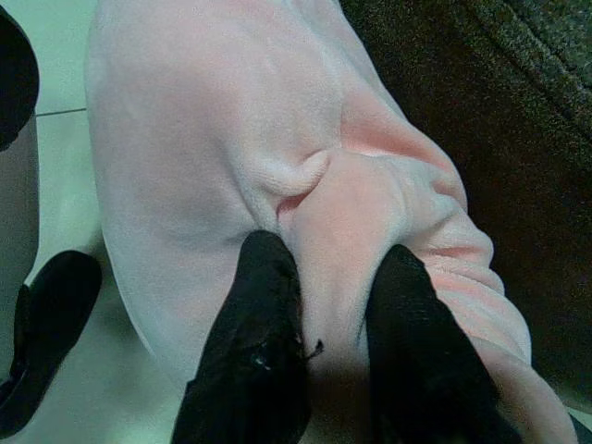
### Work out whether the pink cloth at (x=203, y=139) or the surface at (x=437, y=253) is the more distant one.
The surface at (x=437, y=253)

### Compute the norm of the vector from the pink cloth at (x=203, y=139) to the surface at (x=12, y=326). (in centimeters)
About 45.2 cm

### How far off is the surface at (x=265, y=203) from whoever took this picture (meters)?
About 0.090 m

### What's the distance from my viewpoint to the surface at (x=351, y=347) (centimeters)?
About 6.9 cm

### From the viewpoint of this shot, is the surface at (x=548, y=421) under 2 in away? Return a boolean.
False

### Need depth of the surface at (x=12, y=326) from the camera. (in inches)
About 16.2 in

